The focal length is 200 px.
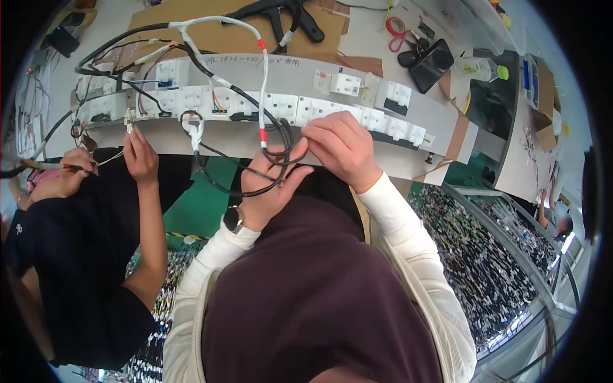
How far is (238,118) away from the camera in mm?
260

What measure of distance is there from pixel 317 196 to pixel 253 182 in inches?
10.06

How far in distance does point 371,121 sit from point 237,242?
27.7cm

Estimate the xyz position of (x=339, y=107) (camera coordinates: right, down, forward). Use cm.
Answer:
(6.0, -13.0, 26.2)

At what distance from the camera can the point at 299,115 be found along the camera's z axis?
0.265m

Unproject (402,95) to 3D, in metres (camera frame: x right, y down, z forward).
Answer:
(0.162, -0.157, 0.246)

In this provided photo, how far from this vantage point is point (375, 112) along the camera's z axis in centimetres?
26.6

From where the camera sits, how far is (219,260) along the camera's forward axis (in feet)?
0.952

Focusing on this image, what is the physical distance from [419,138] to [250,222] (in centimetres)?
31.4

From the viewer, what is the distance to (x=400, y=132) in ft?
0.891

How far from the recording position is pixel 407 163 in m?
0.441

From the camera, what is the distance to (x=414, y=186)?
5.052ft

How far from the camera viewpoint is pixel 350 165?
23.3cm

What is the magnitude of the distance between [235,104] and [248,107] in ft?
0.068

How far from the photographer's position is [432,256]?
289 millimetres

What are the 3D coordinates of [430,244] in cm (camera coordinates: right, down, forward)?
(26.1, 9.6, 31.5)

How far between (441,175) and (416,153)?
15.6 cm
